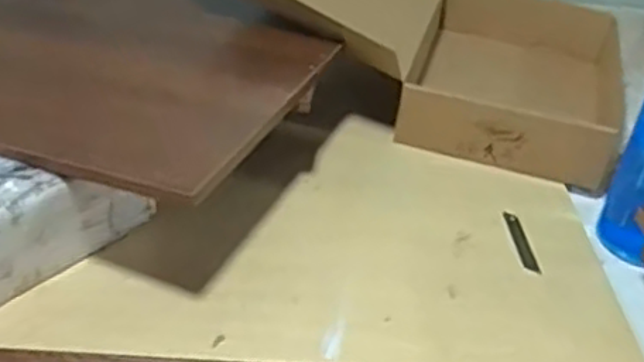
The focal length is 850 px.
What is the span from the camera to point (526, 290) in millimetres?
867

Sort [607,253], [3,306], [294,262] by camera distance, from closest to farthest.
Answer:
[3,306], [294,262], [607,253]

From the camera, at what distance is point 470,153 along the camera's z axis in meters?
1.049

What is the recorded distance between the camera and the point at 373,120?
1.074 m

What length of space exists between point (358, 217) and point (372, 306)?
0.474ft

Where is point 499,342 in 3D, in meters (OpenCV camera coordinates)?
(0.168, 0.153, 0.800)

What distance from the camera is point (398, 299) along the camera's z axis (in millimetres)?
827

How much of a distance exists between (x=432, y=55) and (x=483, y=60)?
0.078 metres

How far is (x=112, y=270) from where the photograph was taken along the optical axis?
0.829m

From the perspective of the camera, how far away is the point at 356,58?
0.995 meters

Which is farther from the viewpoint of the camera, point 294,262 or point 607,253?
point 607,253

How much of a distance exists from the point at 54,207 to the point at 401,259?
347mm

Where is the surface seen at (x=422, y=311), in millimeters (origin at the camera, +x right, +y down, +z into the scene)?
(98, 126, 818)

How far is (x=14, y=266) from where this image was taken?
2.465ft

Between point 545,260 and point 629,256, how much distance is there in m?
0.119

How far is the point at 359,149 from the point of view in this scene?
104.4 cm

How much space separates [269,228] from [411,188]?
193 mm

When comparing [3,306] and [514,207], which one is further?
[514,207]

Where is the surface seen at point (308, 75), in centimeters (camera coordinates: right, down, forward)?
(-1.4, -11.1, 90.0)

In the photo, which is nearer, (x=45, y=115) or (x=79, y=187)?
(x=79, y=187)

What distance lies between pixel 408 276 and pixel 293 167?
24.2 cm

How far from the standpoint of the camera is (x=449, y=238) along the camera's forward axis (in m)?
0.910

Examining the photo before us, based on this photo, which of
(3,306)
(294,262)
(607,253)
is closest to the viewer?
(3,306)
